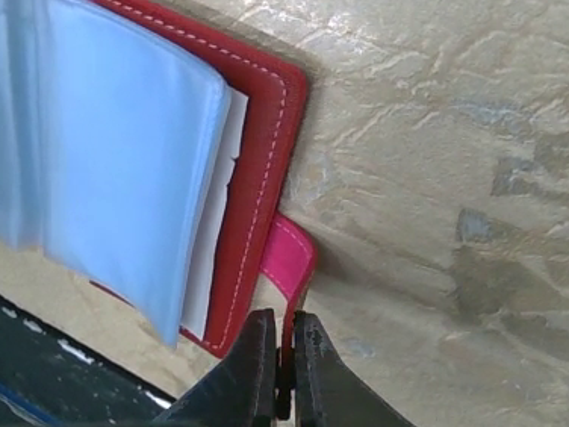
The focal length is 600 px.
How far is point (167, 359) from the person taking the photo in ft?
0.715

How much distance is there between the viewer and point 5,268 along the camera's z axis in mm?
242

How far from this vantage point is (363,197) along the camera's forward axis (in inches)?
5.75

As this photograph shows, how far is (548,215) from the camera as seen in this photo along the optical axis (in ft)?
0.414

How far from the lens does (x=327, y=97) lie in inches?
5.45

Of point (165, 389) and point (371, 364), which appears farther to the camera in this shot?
point (165, 389)

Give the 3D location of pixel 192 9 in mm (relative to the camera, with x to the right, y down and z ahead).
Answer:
(-22, -48, 145)

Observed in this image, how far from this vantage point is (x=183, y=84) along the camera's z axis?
0.139 meters

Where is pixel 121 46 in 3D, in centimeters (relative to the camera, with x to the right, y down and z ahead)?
(-3.9, -4.0, 14.6)

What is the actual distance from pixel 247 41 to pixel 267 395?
0.086m

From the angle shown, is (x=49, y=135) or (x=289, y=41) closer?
(x=289, y=41)

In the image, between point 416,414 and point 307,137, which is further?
point 416,414

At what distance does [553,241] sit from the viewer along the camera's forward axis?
128mm

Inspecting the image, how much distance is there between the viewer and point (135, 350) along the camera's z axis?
0.225 metres

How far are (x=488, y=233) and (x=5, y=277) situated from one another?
198 millimetres

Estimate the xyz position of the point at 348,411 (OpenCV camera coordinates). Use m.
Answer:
(0.009, 0.028, 0.083)

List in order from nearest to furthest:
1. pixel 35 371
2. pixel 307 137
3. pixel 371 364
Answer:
pixel 307 137 < pixel 371 364 < pixel 35 371

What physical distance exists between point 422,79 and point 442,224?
0.034m

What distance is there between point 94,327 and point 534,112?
180mm

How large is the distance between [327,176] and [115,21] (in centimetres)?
6.2

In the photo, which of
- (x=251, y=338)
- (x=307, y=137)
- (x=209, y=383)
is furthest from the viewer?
(x=307, y=137)

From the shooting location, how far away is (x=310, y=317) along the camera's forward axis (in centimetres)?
13.7

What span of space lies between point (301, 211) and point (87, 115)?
6.3 centimetres
